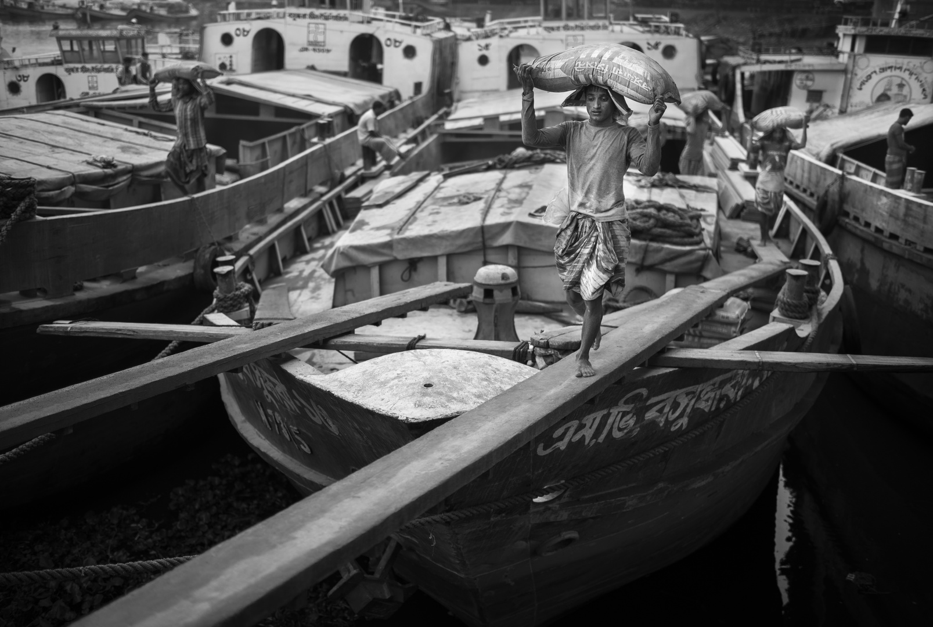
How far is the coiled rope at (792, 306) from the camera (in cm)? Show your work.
Opposite edges: (776, 299), (818, 305)
Actual size: about 33.2 cm
Size in pixels = sqrt((818 - 776)^2 + (305 - 299)^2) = 42 px
Focal length: about 770 px
Distance from the camera = focal length * actual size / size in pixels = 770 * 33.2 / 42 = 608.7 cm
